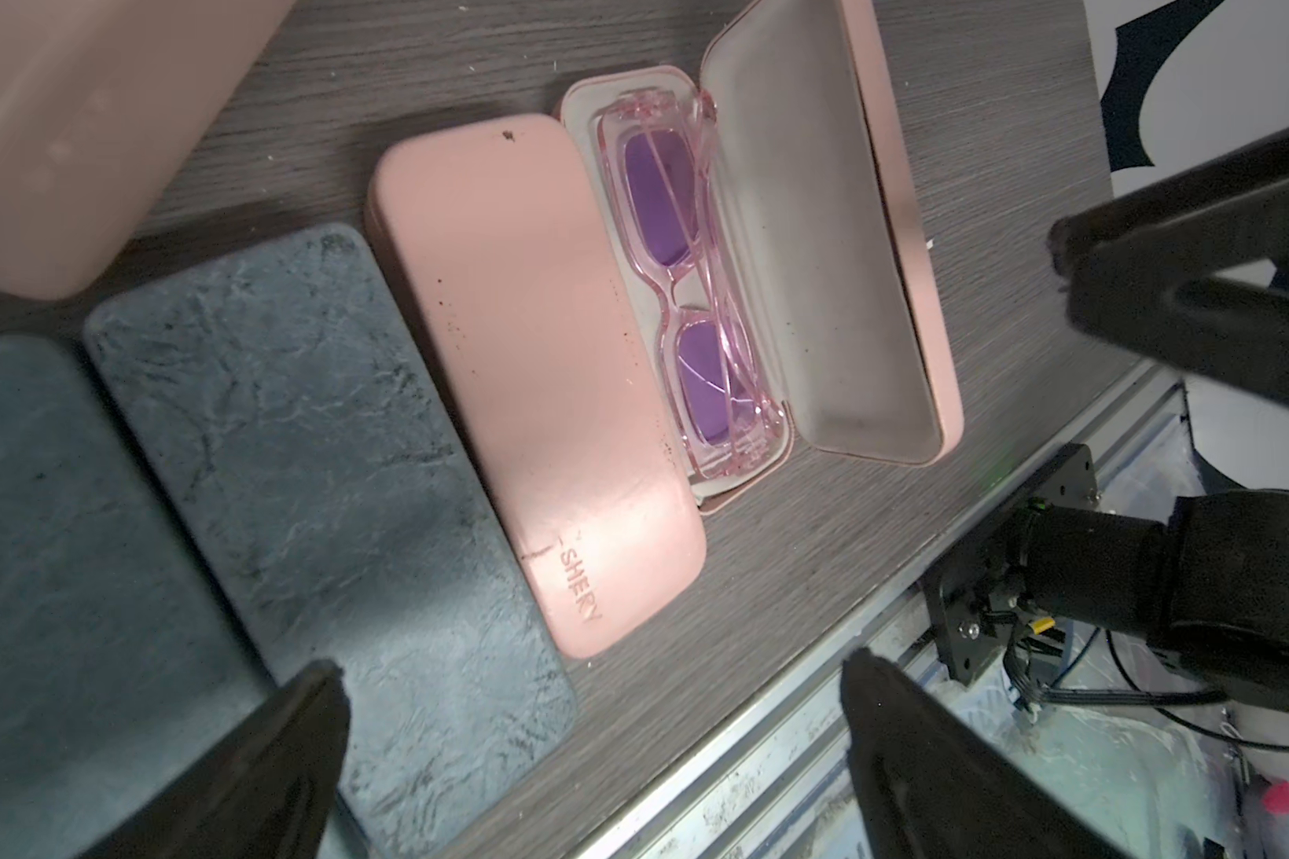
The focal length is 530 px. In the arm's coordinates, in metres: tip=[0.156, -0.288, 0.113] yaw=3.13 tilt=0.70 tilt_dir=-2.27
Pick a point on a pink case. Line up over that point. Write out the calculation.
Pink case: at (487, 228)
Spot straight below the gripper: (481, 596)
Error right in the picture ≈ 0.002 m
Error up in the picture ≈ 0.100 m
Picture right, in the arm's axes = (cos(yaw), sin(yaw)) = (cos(3.13), sin(3.13)) = (-1.000, 0.012)
Picture up, in the arm's axes = (-sin(yaw), cos(yaw)) = (-0.012, -1.000)
Move = error right × picture right + error up × picture up = 0.002 × (-1.000, 0.012) + 0.100 × (-0.012, -1.000) = (-0.003, -0.100) m
New position = tip + move = (0.156, -0.288) + (-0.003, -0.100) = (0.153, -0.388) m
Length of the move = √((-0.003)² + (-0.100)²) = 0.100 m
Lined up already (within 0.02 m)? 0.100 ≥ 0.02, so no
